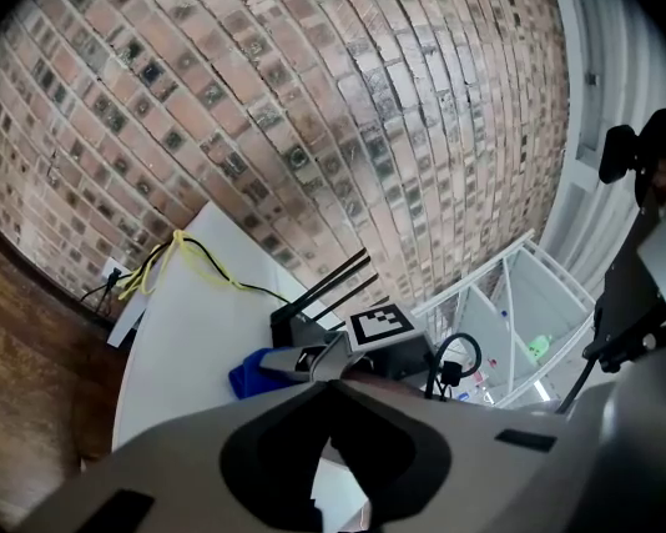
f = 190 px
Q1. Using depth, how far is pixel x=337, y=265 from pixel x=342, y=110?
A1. Around 44.4 cm.

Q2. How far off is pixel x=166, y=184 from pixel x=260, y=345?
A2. Around 41.6 cm.

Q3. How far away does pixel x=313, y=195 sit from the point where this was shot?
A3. Around 47.1 cm.

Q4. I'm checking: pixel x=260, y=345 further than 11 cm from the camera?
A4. Yes.

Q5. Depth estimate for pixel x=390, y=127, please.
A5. Around 41.1 cm.

